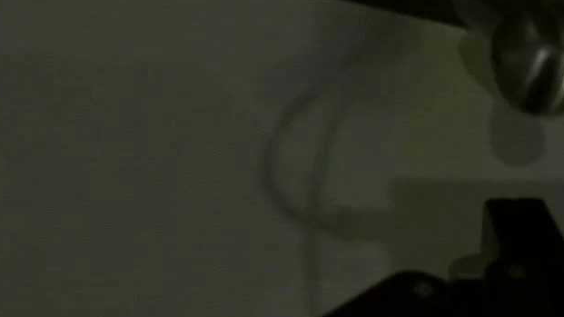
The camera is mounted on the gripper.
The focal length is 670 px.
Estimate the distance from the camera to pixel x=109, y=122. Answer in cm. Digits only.
34.8
please estimate depth for pixel x=374, y=8
Answer in cm. Digits only.
35.5
between pixel x=561, y=86 and pixel x=294, y=302 which is further from camera
pixel x=294, y=302
Compute the depth of pixel x=199, y=44 in camera coordinates. Answer in cm. Digits only.
35.9
How far from the camera would you say pixel x=371, y=31 is? Answer in cm. Digits only.
35.1
Can you tell if pixel x=131, y=118 is more than 20 cm away from the camera? True or false?
True
